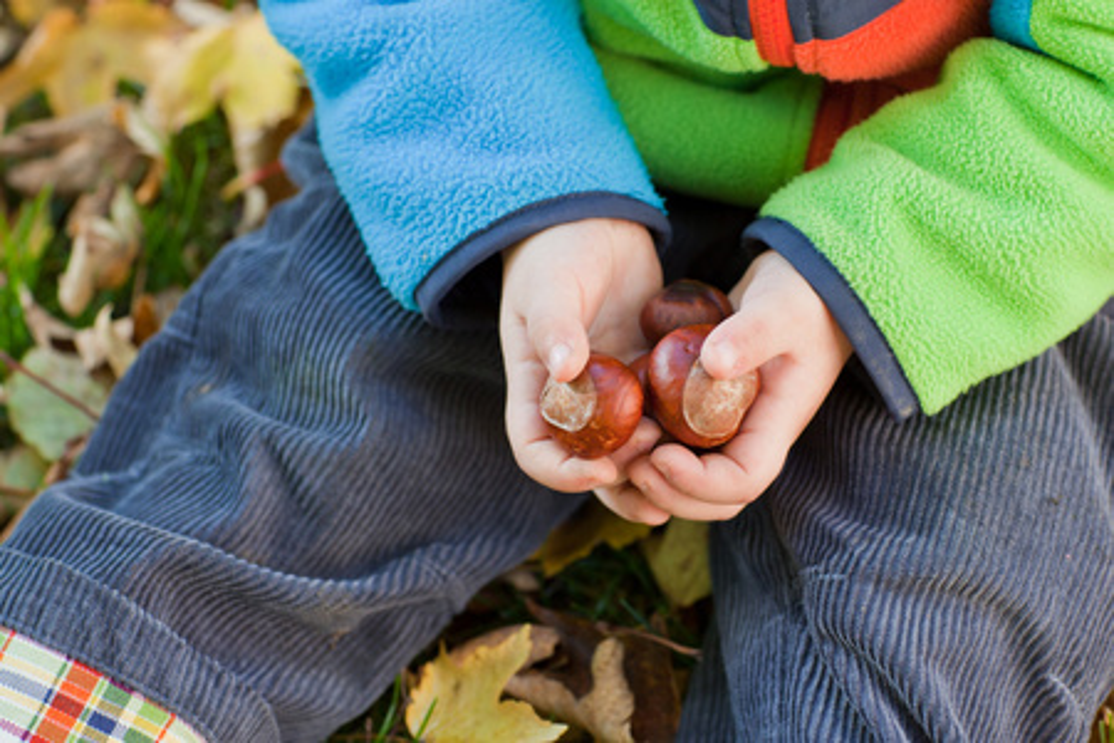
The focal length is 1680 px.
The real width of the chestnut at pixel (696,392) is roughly 3 centimetres.
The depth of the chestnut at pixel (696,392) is 52 centimetres.
